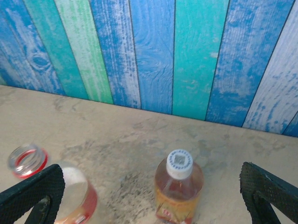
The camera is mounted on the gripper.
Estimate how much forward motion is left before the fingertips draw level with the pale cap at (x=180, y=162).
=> 8.7 centimeters
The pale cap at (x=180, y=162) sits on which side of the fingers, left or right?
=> Right
